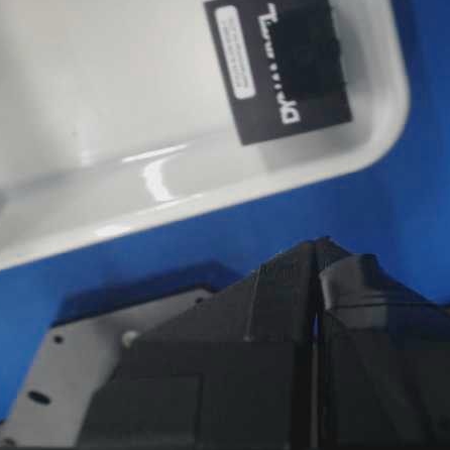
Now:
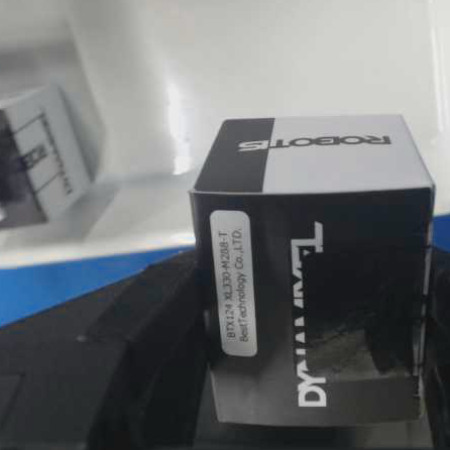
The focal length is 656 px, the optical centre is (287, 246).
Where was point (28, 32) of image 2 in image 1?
out of view
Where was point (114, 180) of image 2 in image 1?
[2, 188]
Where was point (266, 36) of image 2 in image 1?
[144, 15]
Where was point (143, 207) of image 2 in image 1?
[35, 214]
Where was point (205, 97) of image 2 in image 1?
[88, 88]
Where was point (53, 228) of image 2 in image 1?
out of view
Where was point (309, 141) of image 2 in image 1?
out of view
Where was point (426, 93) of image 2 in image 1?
hidden
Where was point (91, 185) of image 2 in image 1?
out of view
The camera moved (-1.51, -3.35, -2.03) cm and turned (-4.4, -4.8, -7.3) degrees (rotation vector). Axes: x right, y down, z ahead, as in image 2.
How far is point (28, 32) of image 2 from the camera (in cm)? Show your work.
Same point in image 1: out of view, so can't triangulate
Depth by eye ~ 32.6 cm
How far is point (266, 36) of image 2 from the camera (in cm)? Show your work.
Same point in image 1: (144, 15)
Lens distortion: small
Corrected for the turn = (144, 15) rotated by (4.4, 4.8, 7.3) degrees = (231, -53)
Parallax in y = -53 - 36 = -89 px
Pixels from centre = -53 - 246 = -299 px
Depth = (focal length * move down - pixels from centre * move ahead) / parallax = (656 * (-3.35) - (-299) * (-2.03)) / (-89) = (-2197.6 - 606.97) / (-89) = -2804.57 / (-89) = 31.5 cm
